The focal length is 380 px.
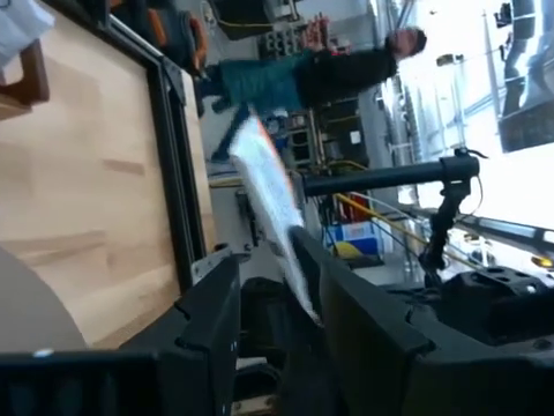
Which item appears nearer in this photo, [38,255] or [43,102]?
[43,102]

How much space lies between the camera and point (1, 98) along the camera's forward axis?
0.21 m

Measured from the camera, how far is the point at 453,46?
420.6 cm

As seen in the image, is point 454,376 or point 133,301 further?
point 133,301

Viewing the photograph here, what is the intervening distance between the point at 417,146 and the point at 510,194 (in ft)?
3.68

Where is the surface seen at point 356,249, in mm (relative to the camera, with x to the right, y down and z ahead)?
(250, 131, 1214)

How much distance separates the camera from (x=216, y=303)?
0.251 feet

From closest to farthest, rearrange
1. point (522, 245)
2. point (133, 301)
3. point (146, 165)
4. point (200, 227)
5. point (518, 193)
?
point (133, 301)
point (146, 165)
point (200, 227)
point (522, 245)
point (518, 193)

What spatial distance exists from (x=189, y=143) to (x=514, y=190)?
12.047 feet

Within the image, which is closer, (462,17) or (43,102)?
(43,102)

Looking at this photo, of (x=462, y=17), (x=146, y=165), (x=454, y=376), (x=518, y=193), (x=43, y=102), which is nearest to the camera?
(x=454, y=376)

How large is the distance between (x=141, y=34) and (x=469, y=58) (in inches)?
148.78

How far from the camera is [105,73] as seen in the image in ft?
1.33

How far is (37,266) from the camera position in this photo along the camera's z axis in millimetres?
275

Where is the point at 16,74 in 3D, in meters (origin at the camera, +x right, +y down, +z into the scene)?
(-0.167, -0.086, 0.227)

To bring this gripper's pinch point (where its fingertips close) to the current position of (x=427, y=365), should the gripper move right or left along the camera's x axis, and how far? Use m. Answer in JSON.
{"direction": "right", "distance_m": 0.020}

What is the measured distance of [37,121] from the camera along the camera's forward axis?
0.977 feet

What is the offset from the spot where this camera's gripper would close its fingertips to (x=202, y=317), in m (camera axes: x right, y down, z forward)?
(-0.017, 0.001, -0.040)

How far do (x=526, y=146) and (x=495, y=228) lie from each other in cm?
74.2

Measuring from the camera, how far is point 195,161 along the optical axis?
614 millimetres

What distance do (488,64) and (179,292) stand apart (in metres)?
4.10

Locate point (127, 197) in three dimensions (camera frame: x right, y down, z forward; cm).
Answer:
(-17.0, -1.2, 41.4)

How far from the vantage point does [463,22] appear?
4.06 meters

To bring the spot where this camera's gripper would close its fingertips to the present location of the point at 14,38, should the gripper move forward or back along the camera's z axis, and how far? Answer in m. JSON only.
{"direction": "forward", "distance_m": 0.100}

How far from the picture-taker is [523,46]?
332.5 centimetres

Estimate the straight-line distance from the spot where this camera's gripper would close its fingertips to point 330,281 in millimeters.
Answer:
18

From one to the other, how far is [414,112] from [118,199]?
4446 mm
